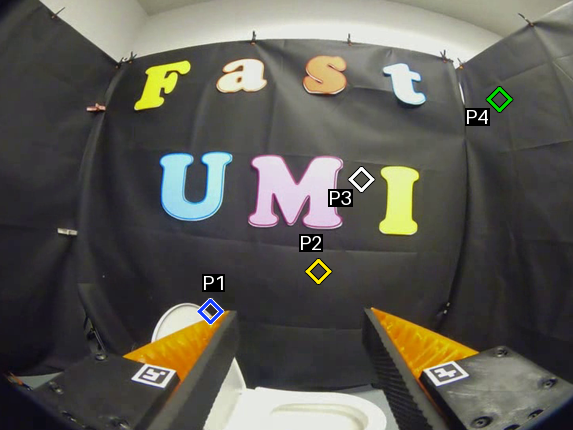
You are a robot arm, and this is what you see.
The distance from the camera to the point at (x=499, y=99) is 667 mm.
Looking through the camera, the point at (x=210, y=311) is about 1033 mm away.
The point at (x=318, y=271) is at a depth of 987 mm.
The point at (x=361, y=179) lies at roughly 978 mm from the camera.
